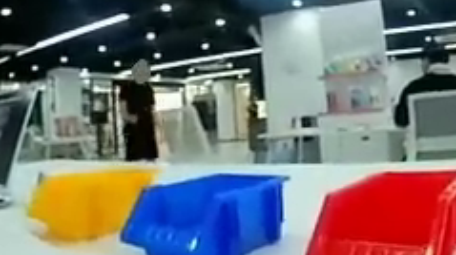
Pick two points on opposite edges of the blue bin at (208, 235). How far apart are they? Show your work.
Physical size ≈ 17.5 cm
Edge pixels: (126, 224), (281, 224)
Size in pixels = 281 - 126 = 155 px
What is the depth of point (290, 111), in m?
4.959
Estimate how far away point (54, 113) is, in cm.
528.7
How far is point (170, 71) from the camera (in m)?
5.196
